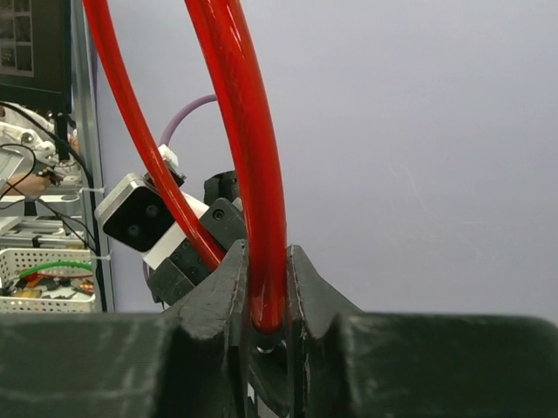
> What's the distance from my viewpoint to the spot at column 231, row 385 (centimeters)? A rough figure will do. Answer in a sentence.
It's about 7cm away.
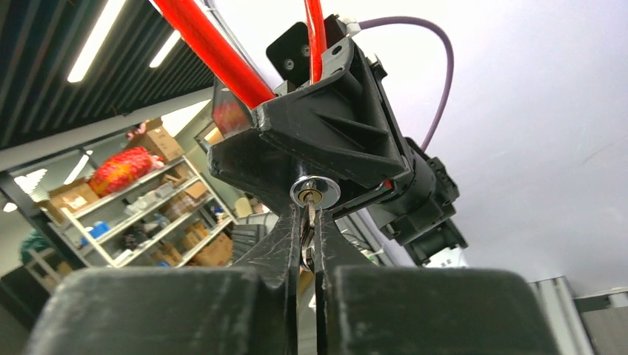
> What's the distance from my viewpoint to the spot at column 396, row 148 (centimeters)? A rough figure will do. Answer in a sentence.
It's about 16cm away.
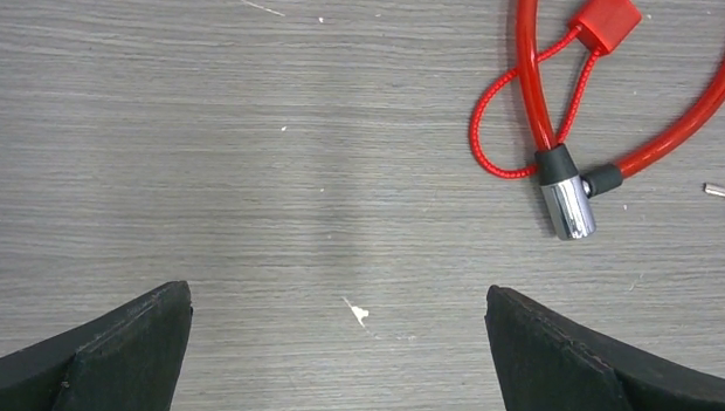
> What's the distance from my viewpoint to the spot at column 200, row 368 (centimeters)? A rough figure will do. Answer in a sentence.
It's about 31cm away.
